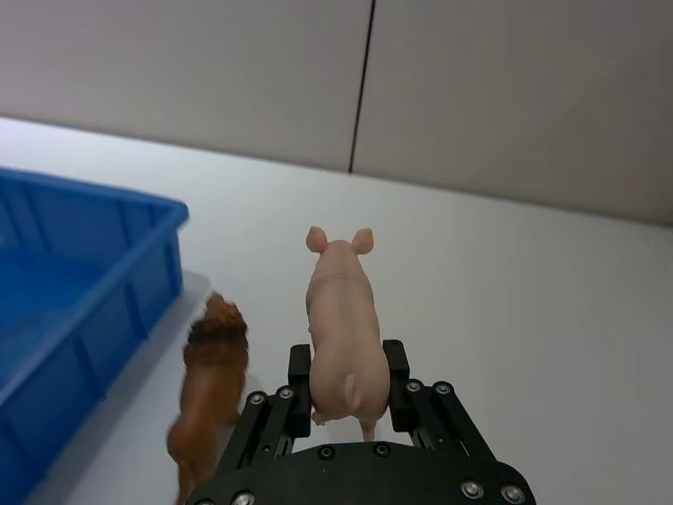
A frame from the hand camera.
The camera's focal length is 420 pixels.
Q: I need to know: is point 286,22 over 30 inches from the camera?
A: No
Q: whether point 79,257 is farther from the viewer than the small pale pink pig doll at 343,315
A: Yes
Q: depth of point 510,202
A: 513 millimeters
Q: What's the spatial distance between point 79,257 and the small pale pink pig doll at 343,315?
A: 270 millimeters
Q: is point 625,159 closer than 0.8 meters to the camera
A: Yes
